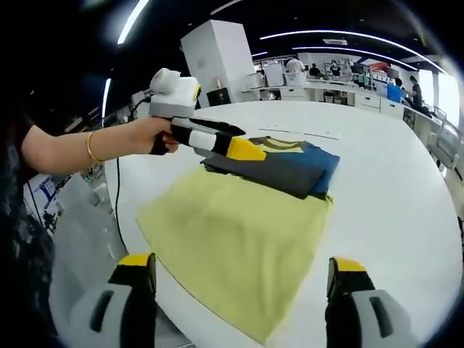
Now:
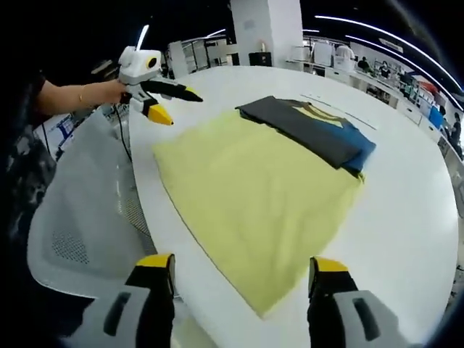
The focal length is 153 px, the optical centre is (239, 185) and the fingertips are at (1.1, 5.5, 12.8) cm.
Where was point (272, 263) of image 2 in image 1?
[260, 300]
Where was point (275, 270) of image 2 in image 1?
[265, 305]
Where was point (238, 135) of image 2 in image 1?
[206, 190]
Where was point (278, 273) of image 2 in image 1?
[267, 308]
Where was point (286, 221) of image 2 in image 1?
[264, 261]
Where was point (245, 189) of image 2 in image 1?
[222, 242]
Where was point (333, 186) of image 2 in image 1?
[302, 217]
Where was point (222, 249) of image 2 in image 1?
[215, 296]
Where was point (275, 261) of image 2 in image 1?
[263, 298]
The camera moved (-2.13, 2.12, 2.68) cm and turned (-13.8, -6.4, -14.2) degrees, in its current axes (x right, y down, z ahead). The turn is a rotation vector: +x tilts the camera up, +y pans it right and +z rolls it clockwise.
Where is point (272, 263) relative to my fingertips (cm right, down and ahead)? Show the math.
In image 1: (260, 300)
Lens distortion: too large to triangulate
Depth ≈ 14.0 cm
Right of the camera ≈ 3.4 cm
Down from the camera ≈ 8.0 cm
From the fingertips = (right, down, depth) - fingertips = (3.4, 8.0, 14.0) - (1.1, 5.5, 12.8) = (2.3, 2.5, 1.2) cm
Would the fingertips close on that exact spot? no
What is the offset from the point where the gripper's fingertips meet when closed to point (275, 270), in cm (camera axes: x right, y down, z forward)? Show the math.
In image 1: (265, 305)
Lens distortion: too large to triangulate
Depth ≈ 13.6 cm
Right of the camera ≈ 3.7 cm
Down from the camera ≈ 8.6 cm
From the fingertips = (right, down, depth) - fingertips = (3.7, 8.6, 13.6) - (1.1, 5.5, 12.8) = (2.6, 3.1, 0.8) cm
Would the fingertips close on that exact spot? no
